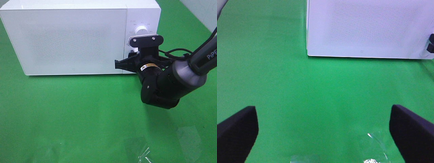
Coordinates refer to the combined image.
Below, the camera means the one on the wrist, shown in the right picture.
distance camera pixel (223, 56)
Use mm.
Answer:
279
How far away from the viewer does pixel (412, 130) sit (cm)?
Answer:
9.3
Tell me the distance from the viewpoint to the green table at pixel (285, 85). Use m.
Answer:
0.255
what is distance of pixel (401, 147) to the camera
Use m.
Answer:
0.103
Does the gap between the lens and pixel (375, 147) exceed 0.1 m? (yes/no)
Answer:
yes
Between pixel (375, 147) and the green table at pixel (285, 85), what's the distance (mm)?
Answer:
127
